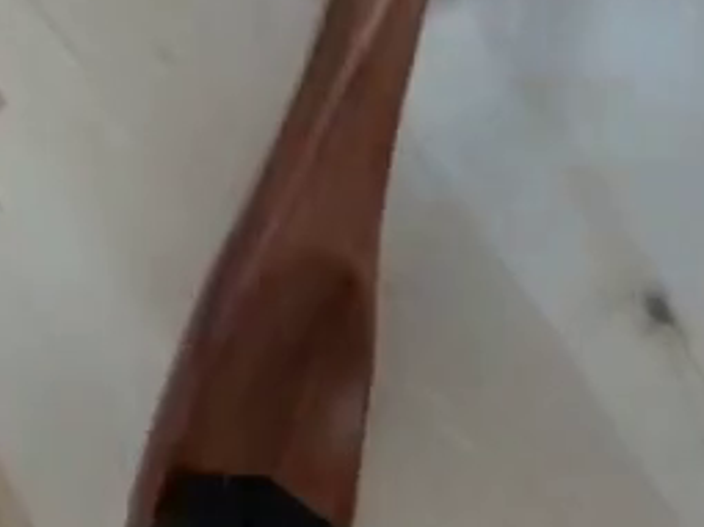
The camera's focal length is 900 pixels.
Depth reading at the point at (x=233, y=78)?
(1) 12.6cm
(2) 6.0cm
1

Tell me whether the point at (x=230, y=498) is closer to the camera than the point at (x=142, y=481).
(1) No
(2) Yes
2

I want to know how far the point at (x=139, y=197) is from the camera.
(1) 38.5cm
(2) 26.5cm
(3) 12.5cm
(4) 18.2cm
3

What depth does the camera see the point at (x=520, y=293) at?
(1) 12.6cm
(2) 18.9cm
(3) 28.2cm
1

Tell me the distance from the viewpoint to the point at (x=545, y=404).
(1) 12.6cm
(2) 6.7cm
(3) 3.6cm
1

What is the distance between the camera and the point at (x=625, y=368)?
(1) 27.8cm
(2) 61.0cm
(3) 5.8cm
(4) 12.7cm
4

